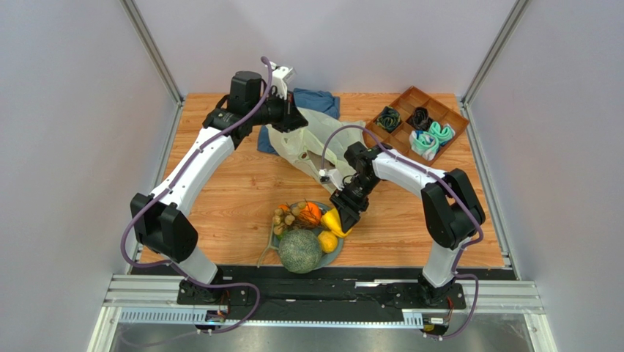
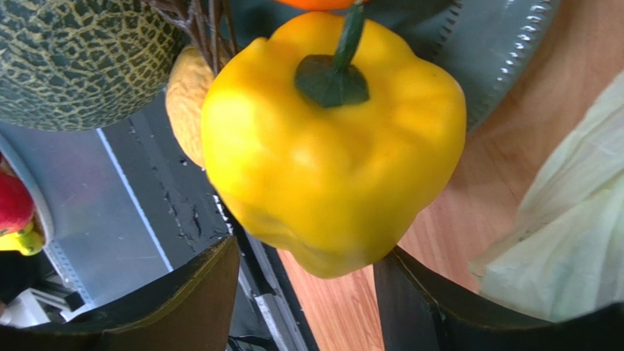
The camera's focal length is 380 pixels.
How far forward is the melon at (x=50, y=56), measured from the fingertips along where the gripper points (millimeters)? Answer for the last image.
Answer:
33 mm
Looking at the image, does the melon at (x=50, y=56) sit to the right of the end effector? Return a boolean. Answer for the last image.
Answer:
False
